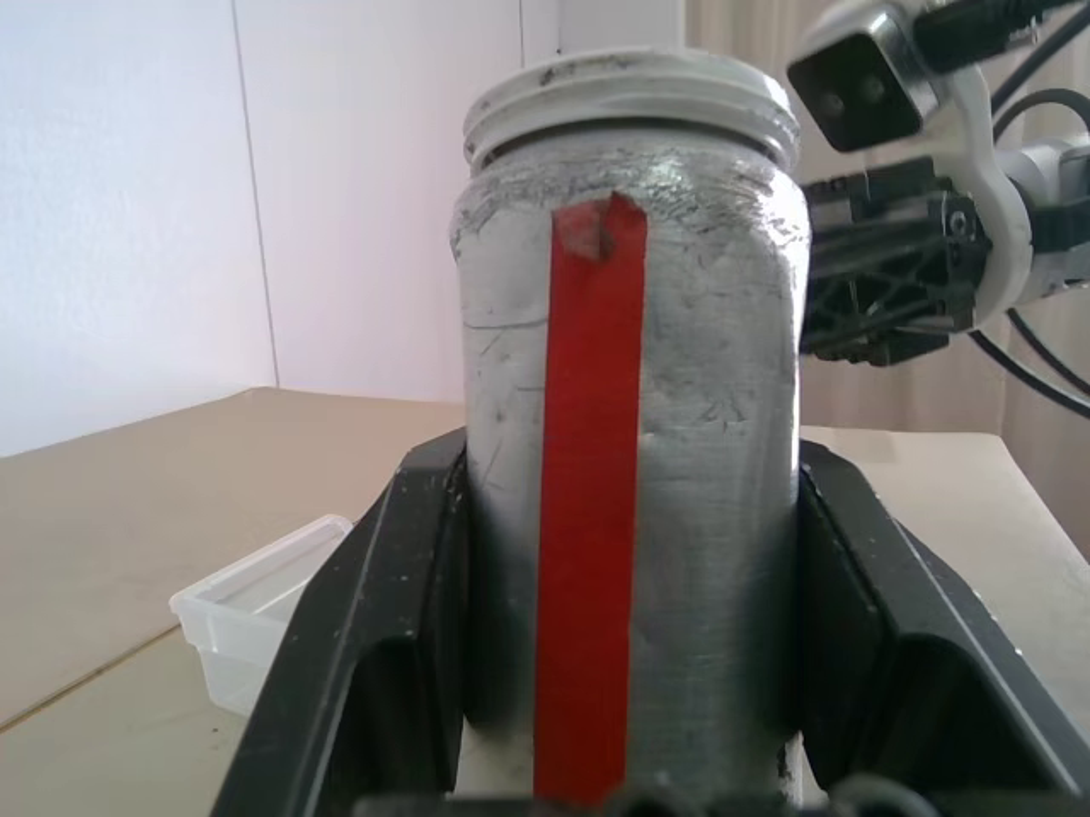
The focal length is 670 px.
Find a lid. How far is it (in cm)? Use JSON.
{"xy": [634, 84], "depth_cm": 6.6}
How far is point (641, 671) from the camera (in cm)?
6.6
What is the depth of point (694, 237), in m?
0.065
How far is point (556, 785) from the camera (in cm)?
6.7
